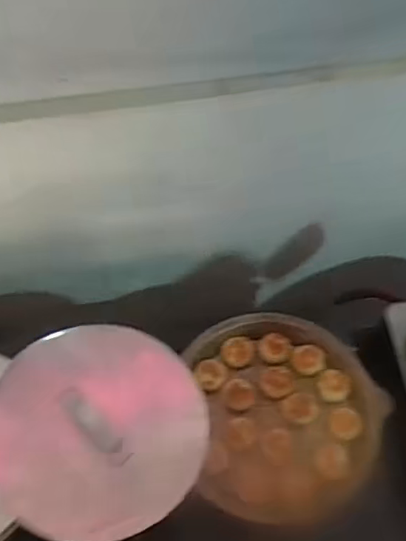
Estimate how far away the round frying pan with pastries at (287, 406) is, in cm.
72.5
